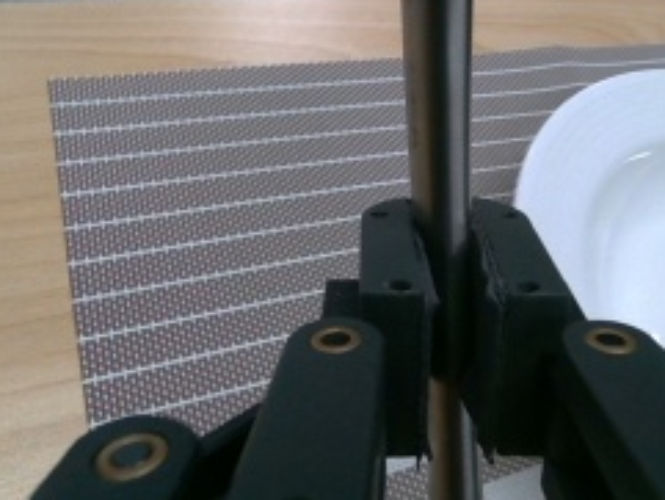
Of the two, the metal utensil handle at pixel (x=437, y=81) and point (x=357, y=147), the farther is point (x=357, y=147).
